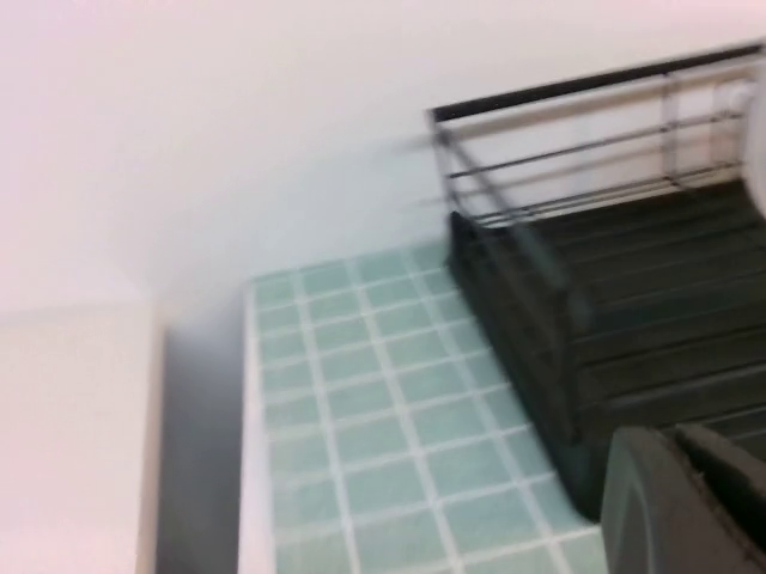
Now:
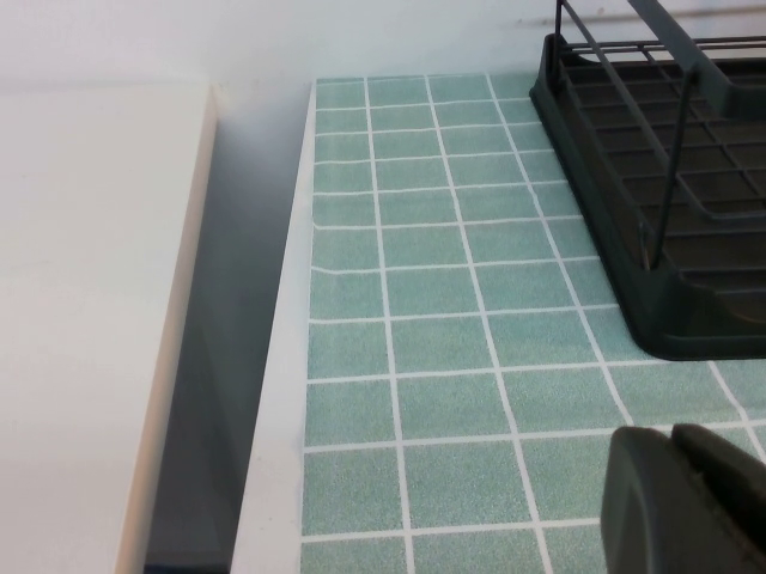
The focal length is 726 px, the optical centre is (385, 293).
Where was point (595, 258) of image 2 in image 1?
[527, 426]
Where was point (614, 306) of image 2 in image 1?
[551, 475]
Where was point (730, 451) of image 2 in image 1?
on the gripper
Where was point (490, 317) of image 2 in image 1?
[442, 505]
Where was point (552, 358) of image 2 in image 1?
[504, 539]
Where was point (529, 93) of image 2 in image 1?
[442, 263]
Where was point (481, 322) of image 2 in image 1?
[434, 512]
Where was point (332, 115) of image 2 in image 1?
[268, 315]
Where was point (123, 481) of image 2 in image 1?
out of view
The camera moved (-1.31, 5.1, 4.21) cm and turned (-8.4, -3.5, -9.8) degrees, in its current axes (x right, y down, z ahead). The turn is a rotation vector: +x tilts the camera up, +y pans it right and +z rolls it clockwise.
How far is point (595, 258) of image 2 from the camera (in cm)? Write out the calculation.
Same point in image 1: (527, 426)
Lens distortion: small
With the camera's turn undone = (527, 426) rotated by (8.4, 3.5, 9.8) degrees = (555, 345)
Disparity in y = 345 − 258 = 87 px
Pixels from centre = 345 − 293 = 52 px
Depth = (focal length × move down − pixels from centre × move ahead) ÷ disparity = (726 × 5.1 − 52 × 4.21) ÷ 87 = (3702.6 − 218.92) ÷ 87 = 3483.68 ÷ 87 = 40.0 cm
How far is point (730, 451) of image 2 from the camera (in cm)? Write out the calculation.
Same point in image 1: it moves with the camera, so can't triangulate
Estimated depth ≈ 10.3 cm
